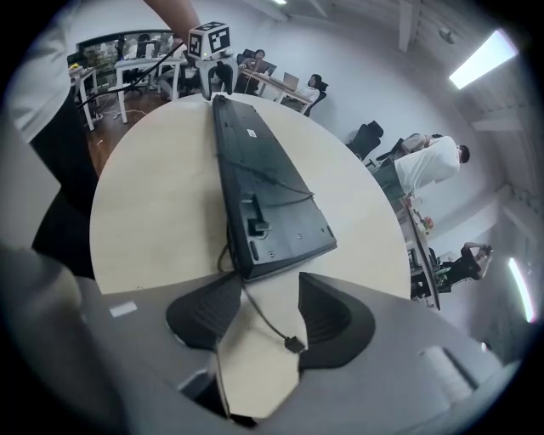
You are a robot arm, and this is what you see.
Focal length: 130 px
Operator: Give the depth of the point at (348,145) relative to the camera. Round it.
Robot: 1.85 meters
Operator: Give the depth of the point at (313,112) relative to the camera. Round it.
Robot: 2.13 meters
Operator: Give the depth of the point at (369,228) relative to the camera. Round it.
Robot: 0.27 meters
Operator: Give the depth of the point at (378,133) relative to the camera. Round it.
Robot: 1.57 meters
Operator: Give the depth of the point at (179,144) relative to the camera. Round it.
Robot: 0.16 meters
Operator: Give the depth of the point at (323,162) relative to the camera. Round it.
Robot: 0.33 meters
